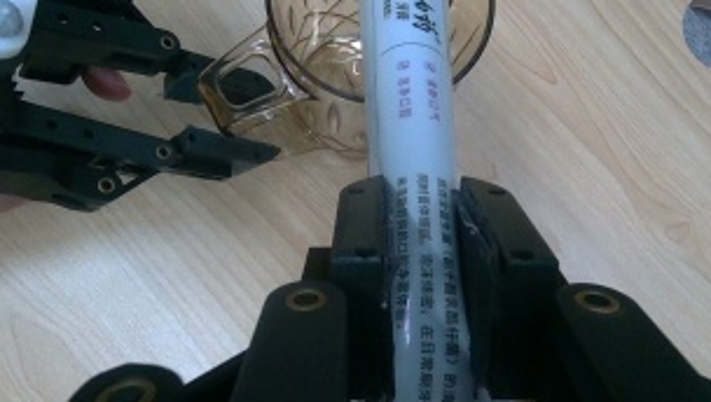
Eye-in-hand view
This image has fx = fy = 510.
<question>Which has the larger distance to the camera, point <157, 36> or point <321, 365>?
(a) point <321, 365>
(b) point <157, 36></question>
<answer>(b)</answer>
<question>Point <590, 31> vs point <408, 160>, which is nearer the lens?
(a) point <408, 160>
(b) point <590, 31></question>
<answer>(a)</answer>
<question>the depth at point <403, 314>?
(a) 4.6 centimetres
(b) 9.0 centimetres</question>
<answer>(b)</answer>
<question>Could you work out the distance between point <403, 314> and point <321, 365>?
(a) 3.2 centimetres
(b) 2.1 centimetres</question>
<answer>(a)</answer>
